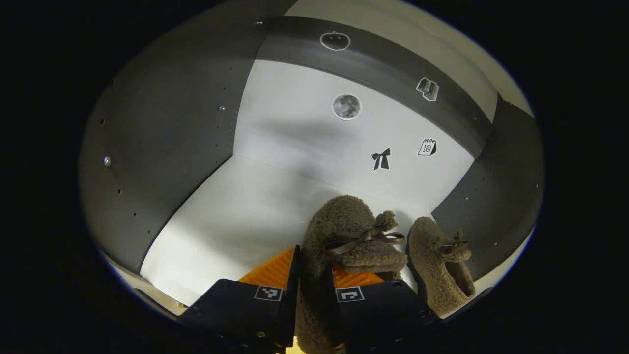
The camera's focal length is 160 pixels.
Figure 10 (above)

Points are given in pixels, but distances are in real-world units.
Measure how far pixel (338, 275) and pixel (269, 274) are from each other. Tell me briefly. Approximately 4.5 cm.
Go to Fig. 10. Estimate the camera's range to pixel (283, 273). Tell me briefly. Close to 8.7 cm.
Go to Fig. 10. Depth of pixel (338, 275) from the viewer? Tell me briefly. It's about 8.7 cm away.
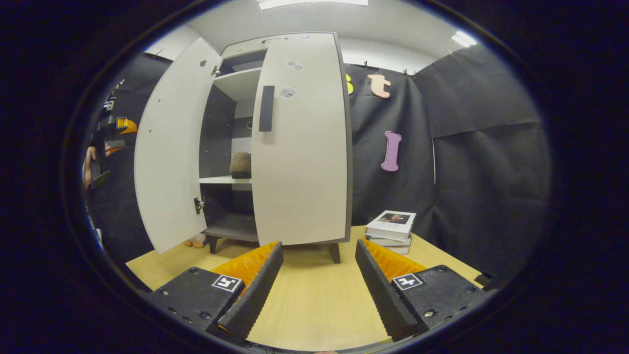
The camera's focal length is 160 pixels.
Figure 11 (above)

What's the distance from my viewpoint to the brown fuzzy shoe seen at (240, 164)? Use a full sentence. The camera is 40.4 cm from the brown fuzzy shoe seen at (240, 164).
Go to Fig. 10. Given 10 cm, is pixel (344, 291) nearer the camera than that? yes
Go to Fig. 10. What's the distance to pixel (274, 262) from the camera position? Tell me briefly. 9.9 cm, roughly.
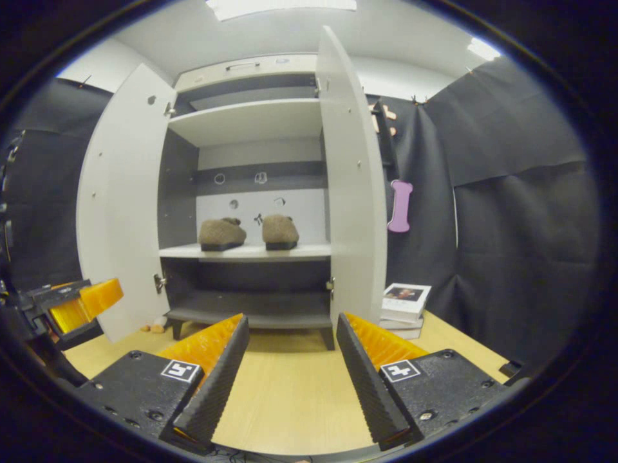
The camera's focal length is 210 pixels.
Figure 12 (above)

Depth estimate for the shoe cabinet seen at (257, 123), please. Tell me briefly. About 56.4 cm from the camera.
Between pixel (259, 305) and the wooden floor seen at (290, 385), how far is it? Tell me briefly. Estimated: 28.6 cm.
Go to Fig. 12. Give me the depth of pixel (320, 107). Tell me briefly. Maybe 48.7 cm.
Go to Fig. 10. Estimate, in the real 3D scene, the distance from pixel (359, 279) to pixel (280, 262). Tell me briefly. It's about 5.8 cm.
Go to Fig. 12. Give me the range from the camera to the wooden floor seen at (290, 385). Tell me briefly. That's 33.3 cm.
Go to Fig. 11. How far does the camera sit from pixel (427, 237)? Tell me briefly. I'd estimate 91.0 cm.
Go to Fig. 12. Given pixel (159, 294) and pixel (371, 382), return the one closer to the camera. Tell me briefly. Pixel (371, 382).
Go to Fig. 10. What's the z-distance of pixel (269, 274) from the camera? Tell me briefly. The camera is 8.4 cm from pixel (269, 274).
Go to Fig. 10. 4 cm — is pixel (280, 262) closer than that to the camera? no
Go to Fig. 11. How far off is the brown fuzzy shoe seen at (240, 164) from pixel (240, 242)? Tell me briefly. Looks like 42.7 cm.
